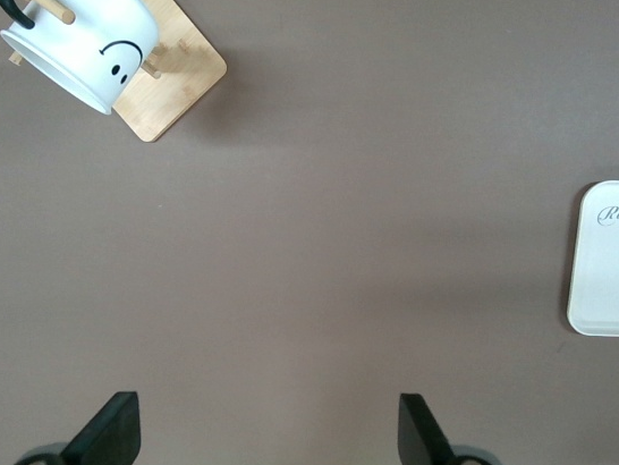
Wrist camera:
1. Who's closer to the camera, the point at (126, 462) or the point at (168, 267)?
point at (126, 462)
2. which one is more distant the point at (347, 57) or the point at (16, 439)
point at (16, 439)
3. Need depth of the point at (382, 41) from the camera. Report lengths in m. Just the number.
0.604
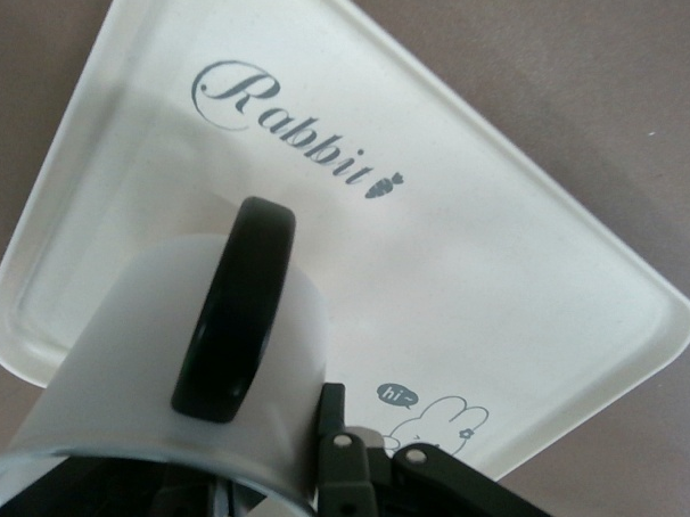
4. Who's closer to the camera, the point at (615, 219) or the point at (492, 32)?
point at (492, 32)
5. which one is more distant the point at (676, 487) or the point at (333, 104)
point at (676, 487)
6. Need depth of the point at (392, 460) from the camera. Report lengths in m. Just the number.
0.112
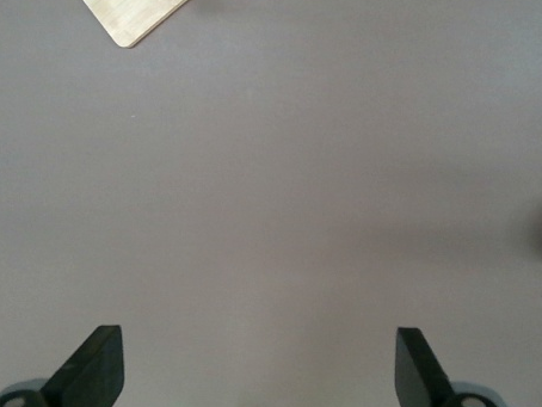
7. Who's closer to the camera, the point at (11, 384) or the point at (272, 162)?
point at (272, 162)
8. Need depth of the point at (309, 253) from the camera. Report lengths in m. Just the number.
0.662
